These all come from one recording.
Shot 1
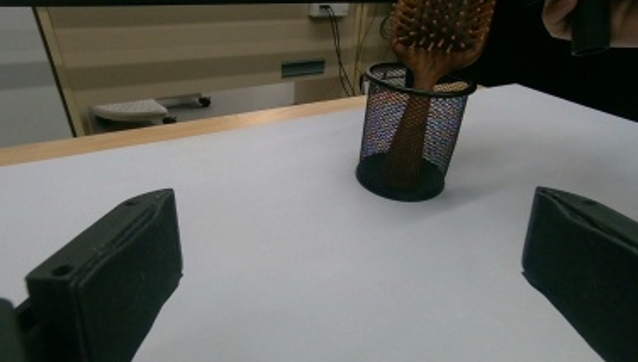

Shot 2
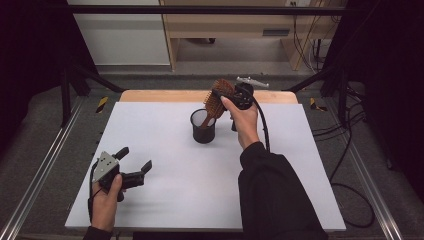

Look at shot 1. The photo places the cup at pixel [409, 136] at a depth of 29.2 cm.
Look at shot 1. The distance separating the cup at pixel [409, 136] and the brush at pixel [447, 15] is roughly 10.7 cm.
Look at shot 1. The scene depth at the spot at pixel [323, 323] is 20.8 cm.
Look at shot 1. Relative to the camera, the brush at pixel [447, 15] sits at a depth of 30.4 cm.
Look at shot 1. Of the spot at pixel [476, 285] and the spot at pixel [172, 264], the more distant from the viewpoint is the spot at pixel [476, 285].
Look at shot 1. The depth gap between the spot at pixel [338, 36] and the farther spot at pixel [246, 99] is 67.4 cm.
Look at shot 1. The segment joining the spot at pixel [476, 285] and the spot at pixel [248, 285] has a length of 14.7 cm.
